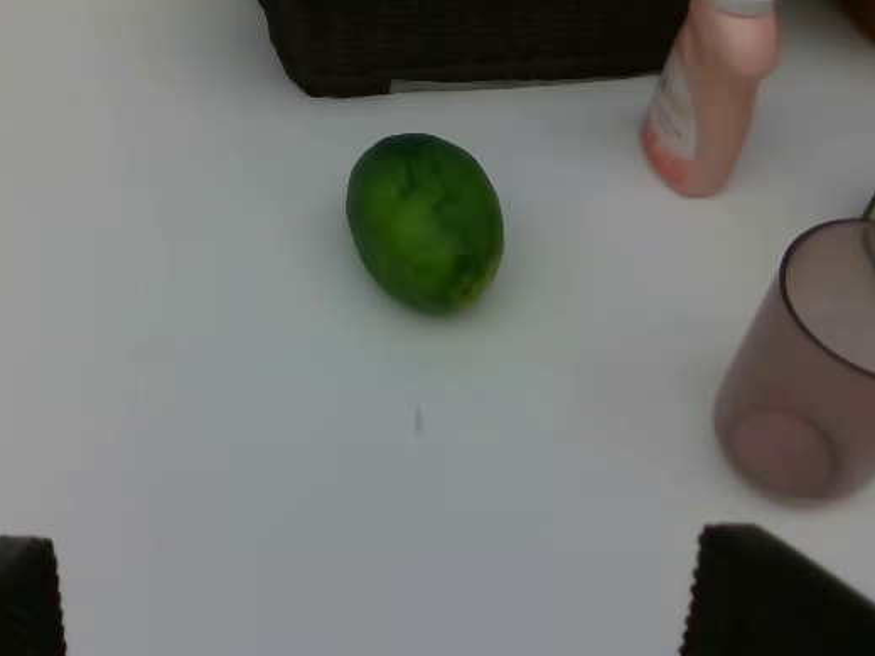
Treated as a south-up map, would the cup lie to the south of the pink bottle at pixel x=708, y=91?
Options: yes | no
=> no
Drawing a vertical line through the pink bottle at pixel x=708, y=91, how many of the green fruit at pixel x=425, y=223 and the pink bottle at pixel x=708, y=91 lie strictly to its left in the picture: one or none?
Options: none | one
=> one
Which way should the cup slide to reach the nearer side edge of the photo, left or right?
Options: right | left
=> right
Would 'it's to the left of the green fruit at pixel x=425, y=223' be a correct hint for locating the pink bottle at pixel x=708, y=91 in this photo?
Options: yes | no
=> no
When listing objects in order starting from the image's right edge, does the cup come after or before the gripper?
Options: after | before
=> before
